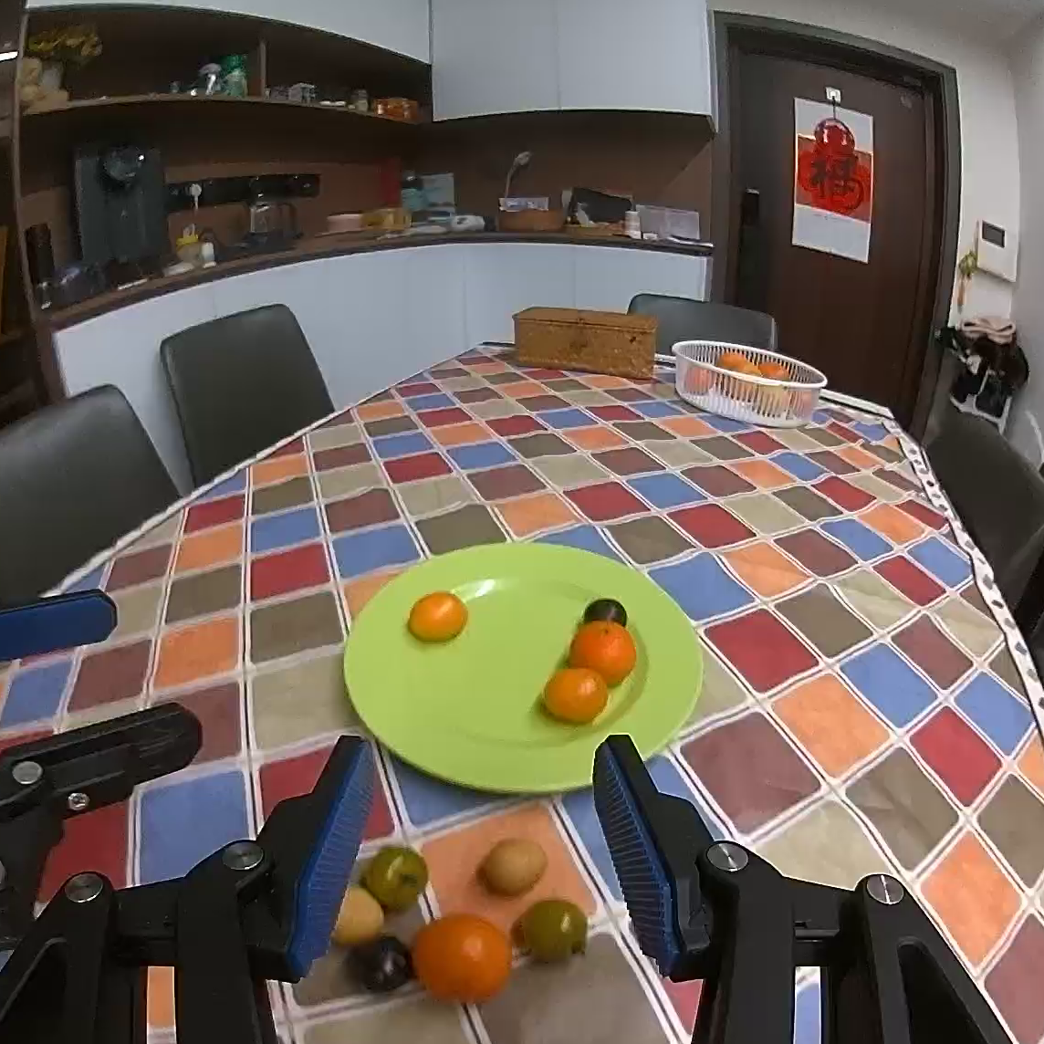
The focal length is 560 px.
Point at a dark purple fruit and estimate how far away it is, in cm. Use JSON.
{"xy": [381, 966], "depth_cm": 18.8}
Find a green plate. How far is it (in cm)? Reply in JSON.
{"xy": [457, 707], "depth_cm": 32.3}
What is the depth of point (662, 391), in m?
0.85
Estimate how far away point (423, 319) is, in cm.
171.2
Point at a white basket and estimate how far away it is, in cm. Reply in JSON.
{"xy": [715, 390], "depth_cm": 77.2}
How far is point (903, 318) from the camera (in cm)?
159.9
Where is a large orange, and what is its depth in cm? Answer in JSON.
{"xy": [463, 955], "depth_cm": 18.0}
